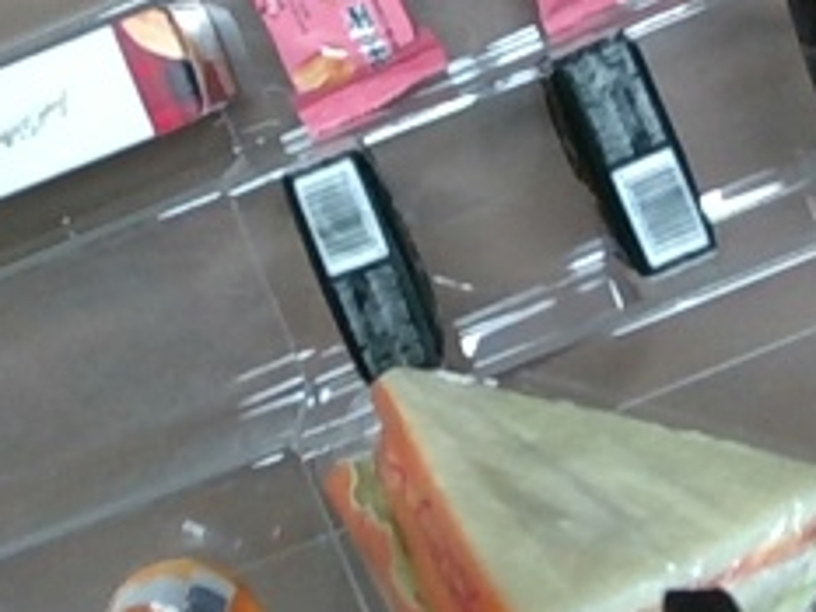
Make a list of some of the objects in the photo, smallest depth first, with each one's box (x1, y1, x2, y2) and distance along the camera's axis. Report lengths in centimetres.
1. black wrapped snack: [546, 35, 714, 276]; 41.1 cm
2. black wrapped snack: [284, 150, 445, 381]; 41.9 cm

